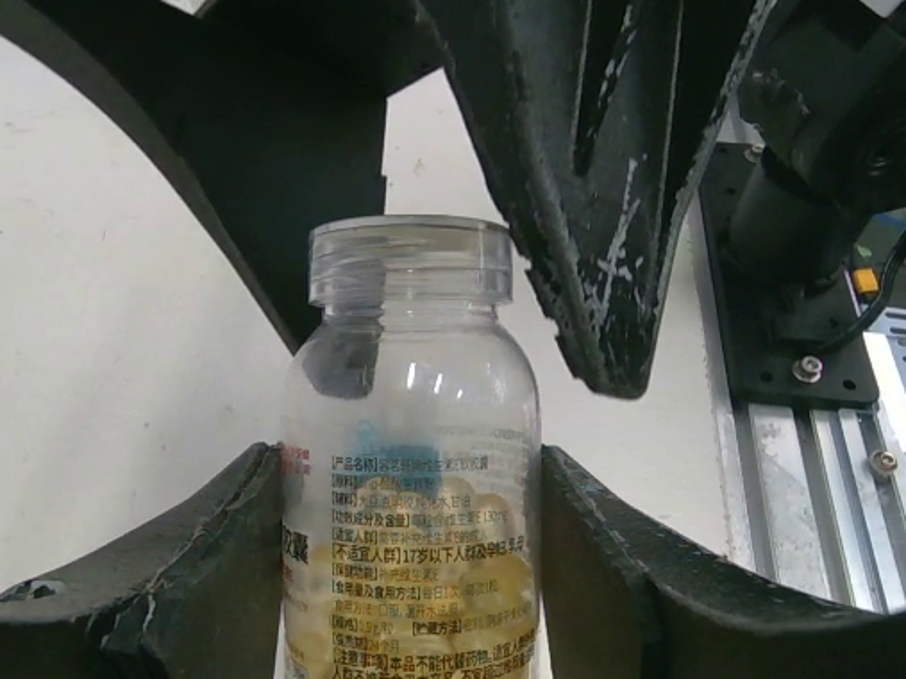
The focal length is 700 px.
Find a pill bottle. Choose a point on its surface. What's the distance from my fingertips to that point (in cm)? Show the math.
Where the fingertips would meet: at (415, 463), depth: about 14.9 cm
Pill bottle: at (411, 390), depth: about 11.6 cm
Ahead = object depth - fingertip depth = 11.6 - 14.9 = -3.3 cm
Right of the fingertips: about -0.1 cm
Down from the fingertips: about -1.6 cm
Distance = sqrt(ahead^2 + right^2 + down^2) = sqrt((-3.3)^2 + (-0.1)^2 + (-1.6)^2) = 3.7 cm
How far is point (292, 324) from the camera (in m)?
0.157
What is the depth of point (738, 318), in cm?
36.5
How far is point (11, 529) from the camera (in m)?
0.308
